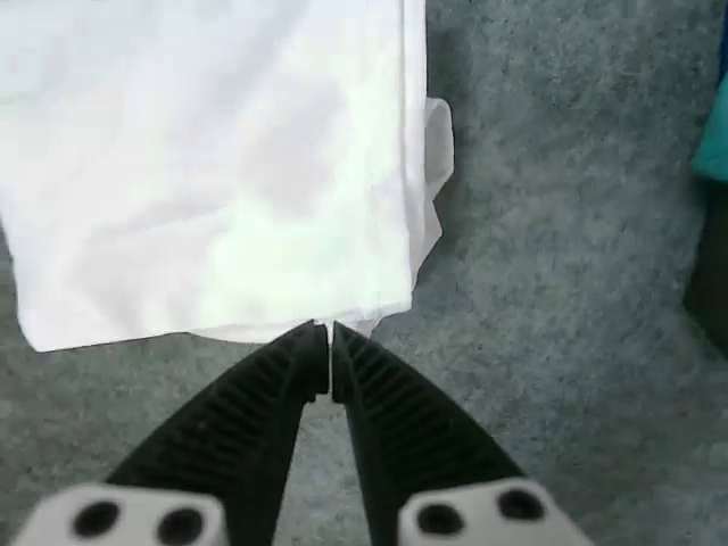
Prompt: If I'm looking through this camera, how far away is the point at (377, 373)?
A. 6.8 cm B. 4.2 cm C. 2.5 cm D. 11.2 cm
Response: D. 11.2 cm

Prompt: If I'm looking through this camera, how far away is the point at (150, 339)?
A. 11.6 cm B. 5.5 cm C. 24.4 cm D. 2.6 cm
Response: C. 24.4 cm

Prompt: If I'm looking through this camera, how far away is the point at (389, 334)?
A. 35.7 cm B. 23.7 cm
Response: B. 23.7 cm

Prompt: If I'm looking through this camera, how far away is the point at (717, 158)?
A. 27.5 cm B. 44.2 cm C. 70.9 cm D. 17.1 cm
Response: D. 17.1 cm

